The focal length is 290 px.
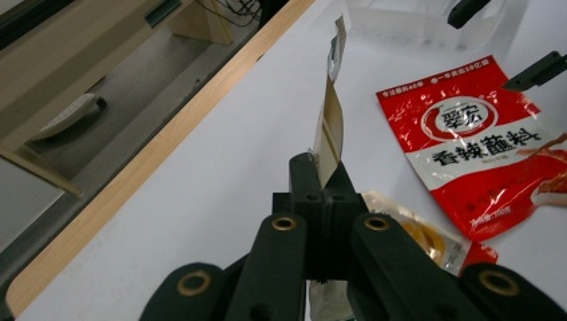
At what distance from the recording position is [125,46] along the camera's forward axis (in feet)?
4.273

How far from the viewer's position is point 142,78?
1.790 m

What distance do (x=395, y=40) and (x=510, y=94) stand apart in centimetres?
18.9

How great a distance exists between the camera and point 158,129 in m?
1.477

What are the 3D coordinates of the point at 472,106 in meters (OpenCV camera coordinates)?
(0.233, -0.067, 0.356)

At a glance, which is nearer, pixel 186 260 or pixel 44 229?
pixel 186 260

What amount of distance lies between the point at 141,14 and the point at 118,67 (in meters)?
0.797

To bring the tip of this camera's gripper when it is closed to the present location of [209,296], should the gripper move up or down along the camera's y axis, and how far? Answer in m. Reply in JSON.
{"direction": "down", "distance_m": 0.017}

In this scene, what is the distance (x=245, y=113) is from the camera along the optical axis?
463 millimetres

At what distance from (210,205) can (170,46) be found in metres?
1.878

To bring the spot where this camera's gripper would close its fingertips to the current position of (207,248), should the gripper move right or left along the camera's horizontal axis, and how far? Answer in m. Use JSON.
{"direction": "left", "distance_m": 0.101}

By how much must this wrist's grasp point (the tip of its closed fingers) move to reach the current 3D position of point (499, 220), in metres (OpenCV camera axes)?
(0.187, 0.047, 0.150)

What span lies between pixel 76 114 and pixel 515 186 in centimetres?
192.9

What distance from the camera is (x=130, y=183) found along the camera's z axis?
0.468m

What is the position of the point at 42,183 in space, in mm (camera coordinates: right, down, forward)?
(-1025, 98, 1219)

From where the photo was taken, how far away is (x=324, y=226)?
0.269 feet

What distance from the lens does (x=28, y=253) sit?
4.047ft

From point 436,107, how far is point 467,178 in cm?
11.6

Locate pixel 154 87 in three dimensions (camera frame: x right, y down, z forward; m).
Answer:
(-0.761, -0.429, 1.699)

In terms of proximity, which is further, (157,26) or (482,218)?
(157,26)

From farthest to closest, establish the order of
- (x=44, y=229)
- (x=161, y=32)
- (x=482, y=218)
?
(x=161, y=32), (x=44, y=229), (x=482, y=218)

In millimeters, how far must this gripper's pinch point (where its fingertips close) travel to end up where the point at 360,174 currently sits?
250

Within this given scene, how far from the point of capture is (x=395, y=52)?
45.2 cm

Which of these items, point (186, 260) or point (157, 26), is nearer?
point (186, 260)

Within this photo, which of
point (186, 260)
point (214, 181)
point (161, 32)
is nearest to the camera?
point (186, 260)

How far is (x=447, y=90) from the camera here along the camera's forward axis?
0.378 metres

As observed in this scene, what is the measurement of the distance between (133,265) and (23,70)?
113.3 cm
